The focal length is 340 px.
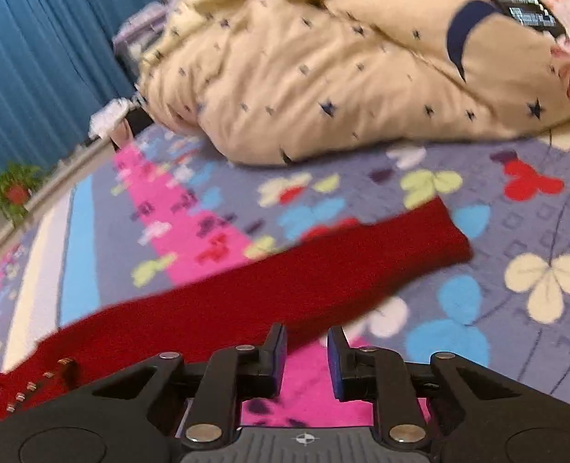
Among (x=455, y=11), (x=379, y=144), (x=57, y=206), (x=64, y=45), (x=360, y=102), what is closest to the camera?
(x=455, y=11)

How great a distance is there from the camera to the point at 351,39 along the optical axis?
400 mm

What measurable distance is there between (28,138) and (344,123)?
253.9 centimetres

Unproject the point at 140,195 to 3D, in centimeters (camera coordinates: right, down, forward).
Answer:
(-34.0, -8.8, 76.7)

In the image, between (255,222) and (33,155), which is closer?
(255,222)

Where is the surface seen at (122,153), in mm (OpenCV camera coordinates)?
(-672, -326, 1296)

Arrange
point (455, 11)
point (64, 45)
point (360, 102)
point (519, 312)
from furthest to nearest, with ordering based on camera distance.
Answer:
point (64, 45) > point (360, 102) > point (455, 11) > point (519, 312)

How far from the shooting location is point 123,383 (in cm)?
7.4

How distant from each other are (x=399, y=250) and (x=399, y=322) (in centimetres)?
6.2

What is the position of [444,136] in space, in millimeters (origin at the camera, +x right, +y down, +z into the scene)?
(191, -117, 377)

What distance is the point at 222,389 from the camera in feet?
0.238

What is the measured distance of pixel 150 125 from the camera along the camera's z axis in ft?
5.914

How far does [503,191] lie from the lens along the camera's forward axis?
0.932 feet

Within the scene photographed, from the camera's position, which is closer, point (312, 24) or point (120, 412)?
point (120, 412)

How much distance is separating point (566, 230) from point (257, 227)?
0.344 metres

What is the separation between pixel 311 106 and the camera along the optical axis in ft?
1.393

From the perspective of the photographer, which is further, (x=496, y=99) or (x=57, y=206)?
(x=57, y=206)

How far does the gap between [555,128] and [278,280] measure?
0.377m

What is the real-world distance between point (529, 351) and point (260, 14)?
0.518m

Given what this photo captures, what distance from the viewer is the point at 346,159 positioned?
462 millimetres

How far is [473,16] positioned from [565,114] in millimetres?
156

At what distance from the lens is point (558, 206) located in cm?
23.9

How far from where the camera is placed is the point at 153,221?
0.613m
